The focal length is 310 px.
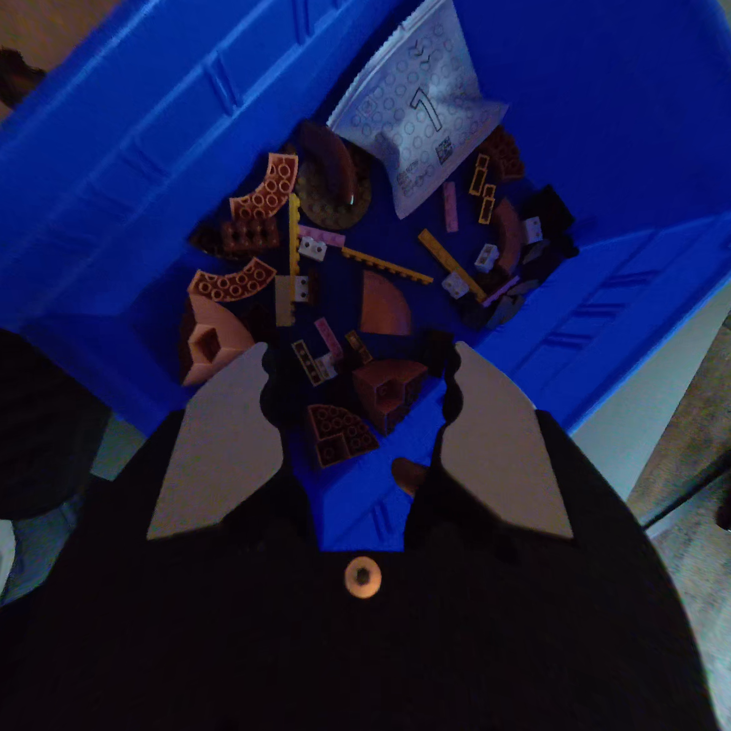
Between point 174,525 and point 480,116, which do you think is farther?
point 480,116

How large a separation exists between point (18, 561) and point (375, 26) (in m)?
0.525

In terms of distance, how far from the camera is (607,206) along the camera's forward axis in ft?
0.617

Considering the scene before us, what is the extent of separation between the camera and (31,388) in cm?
19.0

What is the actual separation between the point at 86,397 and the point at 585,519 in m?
0.259

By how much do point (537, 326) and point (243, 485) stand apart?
0.628ft

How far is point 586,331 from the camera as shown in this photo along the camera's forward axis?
0.160 meters

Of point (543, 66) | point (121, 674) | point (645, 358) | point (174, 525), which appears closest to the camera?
point (121, 674)

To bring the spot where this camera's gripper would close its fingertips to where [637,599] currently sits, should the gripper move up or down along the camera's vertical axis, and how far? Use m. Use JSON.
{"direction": "down", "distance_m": 0.049}

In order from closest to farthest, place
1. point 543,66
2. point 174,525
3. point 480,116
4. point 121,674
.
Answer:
1. point 121,674
2. point 174,525
3. point 543,66
4. point 480,116

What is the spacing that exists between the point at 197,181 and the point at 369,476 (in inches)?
7.71

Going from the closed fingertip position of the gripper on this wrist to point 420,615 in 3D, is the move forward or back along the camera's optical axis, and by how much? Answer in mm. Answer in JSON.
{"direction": "back", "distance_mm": 98}

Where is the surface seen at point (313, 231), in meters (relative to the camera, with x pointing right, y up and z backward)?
(-0.034, 0.086, -0.197)

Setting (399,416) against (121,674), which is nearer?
(121,674)

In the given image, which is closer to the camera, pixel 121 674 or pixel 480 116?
pixel 121 674

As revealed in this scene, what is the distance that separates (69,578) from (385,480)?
0.155 meters

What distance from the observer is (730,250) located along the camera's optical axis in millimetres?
135

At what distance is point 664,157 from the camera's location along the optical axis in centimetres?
15.1

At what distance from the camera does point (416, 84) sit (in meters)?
0.169

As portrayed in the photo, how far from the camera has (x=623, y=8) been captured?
0.126 metres

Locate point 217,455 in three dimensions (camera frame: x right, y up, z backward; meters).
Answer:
(-0.036, -0.022, -0.074)

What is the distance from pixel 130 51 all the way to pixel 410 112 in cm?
13.2

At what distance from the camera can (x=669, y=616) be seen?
0.049 m

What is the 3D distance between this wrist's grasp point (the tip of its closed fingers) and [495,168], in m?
0.160

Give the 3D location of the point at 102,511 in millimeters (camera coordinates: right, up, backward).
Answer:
(-53, -30, -62)

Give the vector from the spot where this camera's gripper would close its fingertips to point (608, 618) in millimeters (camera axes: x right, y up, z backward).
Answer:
(40, -50, 95)

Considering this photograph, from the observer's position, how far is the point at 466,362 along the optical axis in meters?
0.108
